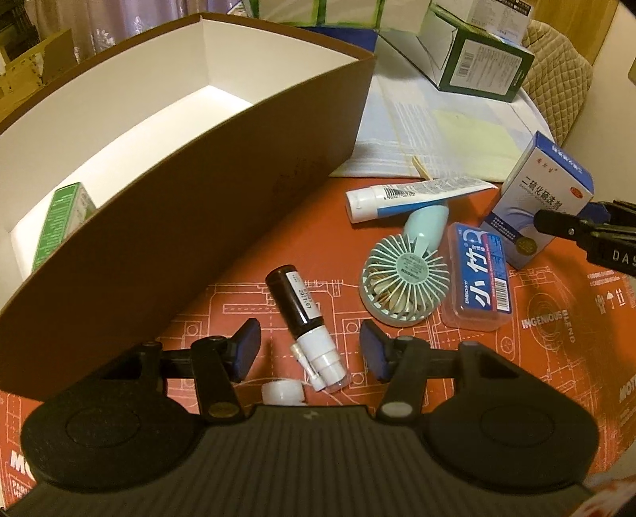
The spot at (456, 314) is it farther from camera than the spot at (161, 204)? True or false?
true
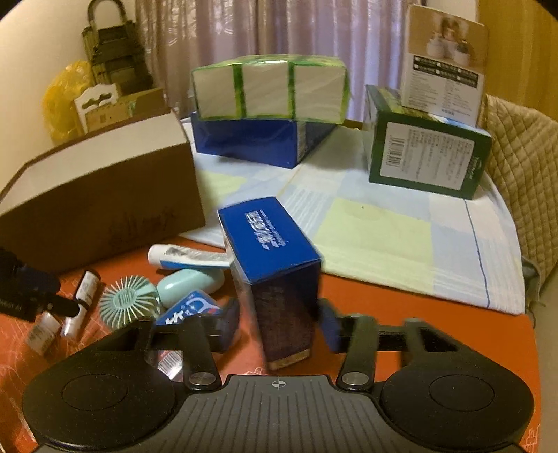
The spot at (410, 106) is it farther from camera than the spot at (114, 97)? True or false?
false
